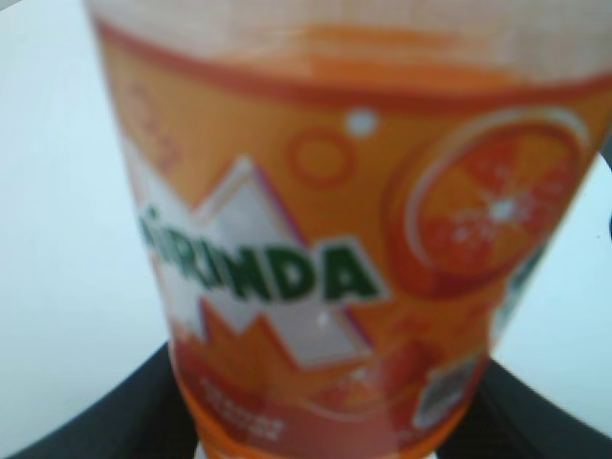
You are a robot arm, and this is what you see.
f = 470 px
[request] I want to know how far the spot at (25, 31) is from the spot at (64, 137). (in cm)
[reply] 11.7 centimeters
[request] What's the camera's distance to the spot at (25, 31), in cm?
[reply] 36.9 centimeters
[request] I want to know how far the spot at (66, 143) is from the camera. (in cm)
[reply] 31.5 centimeters
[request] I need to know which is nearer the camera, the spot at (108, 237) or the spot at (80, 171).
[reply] the spot at (108, 237)
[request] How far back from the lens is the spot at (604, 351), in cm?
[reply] 21.5 centimeters
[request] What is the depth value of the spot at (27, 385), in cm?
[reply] 19.3 centimeters
